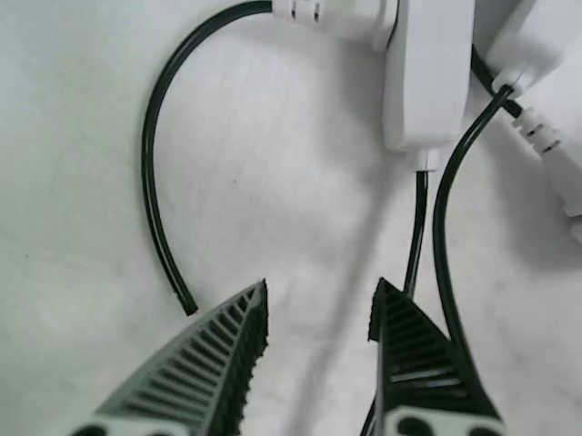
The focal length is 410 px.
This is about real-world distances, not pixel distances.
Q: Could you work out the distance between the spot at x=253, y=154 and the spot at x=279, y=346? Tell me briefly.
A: Roughly 7.3cm.
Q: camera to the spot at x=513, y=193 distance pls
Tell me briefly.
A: 14.8cm.
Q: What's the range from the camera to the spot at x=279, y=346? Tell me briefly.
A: Around 15.6cm.
